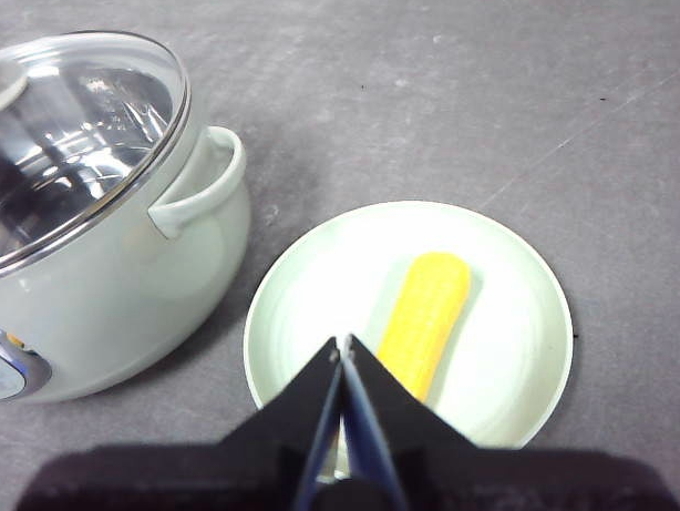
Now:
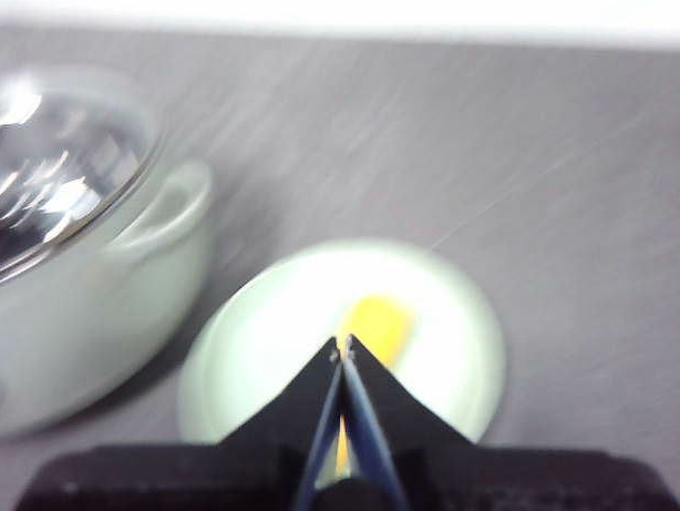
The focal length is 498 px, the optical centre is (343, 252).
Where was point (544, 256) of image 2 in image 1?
[612, 209]
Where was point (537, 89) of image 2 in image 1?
[597, 21]
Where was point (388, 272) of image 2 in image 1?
[439, 231]
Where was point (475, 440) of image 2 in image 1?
[543, 411]
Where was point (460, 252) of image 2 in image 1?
[517, 206]
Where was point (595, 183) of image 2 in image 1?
[667, 125]
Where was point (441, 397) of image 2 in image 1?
[503, 365]
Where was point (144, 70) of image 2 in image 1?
[167, 22]
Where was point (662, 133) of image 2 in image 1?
out of view
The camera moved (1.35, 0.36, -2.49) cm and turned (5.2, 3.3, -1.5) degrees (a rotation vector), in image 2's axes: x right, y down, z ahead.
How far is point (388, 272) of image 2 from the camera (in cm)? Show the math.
In image 1: (439, 231)
Lens distortion: small
With the camera's turn undone = (439, 231) rotated by (-5.2, -3.3, 1.5) degrees = (409, 278)
Parallax in x = 409 - 388 = 21 px
Pixels from centre = 409 - 343 = 66 px
Depth = (focal length * move right - pixels from centre * move ahead) / parallax = (498 * 1.35 - 66 * (-2.49)) / 21 = (672.3 - (-164.34)) / 21 = 836.64 / 21 = 39.8 cm
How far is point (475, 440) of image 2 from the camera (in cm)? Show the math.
In image 1: (543, 411)
Lens distortion: small
With the camera's turn undone = (543, 411) rotated by (-5.2, -3.3, 1.5) degrees = (512, 463)
Parallax in x = 512 - 475 = 37 px
Pixels from centre = 512 - 343 = 169 px
Depth = (focal length * move right - pixels from centre * move ahead) / parallax = (498 * 1.35 - 169 * (-2.49)) / 37 = (672.3 - (-420.81)) / 37 = 1093.11 / 37 = 29.5 cm
